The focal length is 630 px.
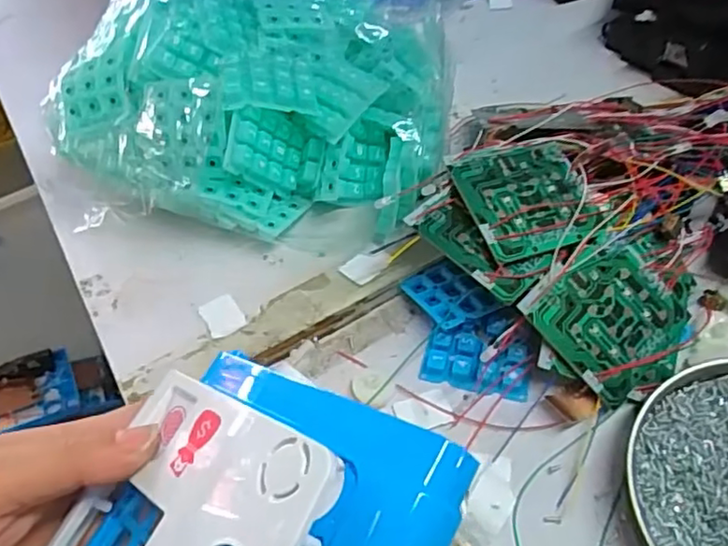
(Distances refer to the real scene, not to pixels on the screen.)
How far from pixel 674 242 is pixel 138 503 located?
11.94 inches

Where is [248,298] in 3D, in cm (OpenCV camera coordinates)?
(-7.0, 1.5, 38.2)

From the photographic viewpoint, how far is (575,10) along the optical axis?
0.554 meters

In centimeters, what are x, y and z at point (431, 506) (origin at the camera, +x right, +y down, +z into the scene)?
(1.9, 6.5, 17.6)

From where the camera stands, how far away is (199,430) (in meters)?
0.210

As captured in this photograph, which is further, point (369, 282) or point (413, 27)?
point (413, 27)

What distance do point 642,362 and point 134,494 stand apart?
254 millimetres

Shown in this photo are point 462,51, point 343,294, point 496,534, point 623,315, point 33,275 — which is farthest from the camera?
point 33,275

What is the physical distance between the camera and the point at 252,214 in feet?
1.272

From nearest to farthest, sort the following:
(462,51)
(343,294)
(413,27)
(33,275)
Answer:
(343,294) → (413,27) → (462,51) → (33,275)

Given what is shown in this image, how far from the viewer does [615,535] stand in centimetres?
29.8

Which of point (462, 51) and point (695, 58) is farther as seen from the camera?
point (462, 51)

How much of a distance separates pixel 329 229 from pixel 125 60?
163mm

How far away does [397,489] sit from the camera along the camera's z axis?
179mm

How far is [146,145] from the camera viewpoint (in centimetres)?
37.7

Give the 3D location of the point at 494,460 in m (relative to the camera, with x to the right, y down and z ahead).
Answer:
(0.066, 0.095, 0.321)

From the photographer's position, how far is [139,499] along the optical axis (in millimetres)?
238

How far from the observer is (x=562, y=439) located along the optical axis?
12.92 inches

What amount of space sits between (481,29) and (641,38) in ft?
0.425

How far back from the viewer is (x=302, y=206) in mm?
419

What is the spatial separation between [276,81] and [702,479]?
0.314 m

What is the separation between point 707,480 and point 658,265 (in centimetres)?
11.3

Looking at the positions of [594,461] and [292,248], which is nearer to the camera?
[594,461]
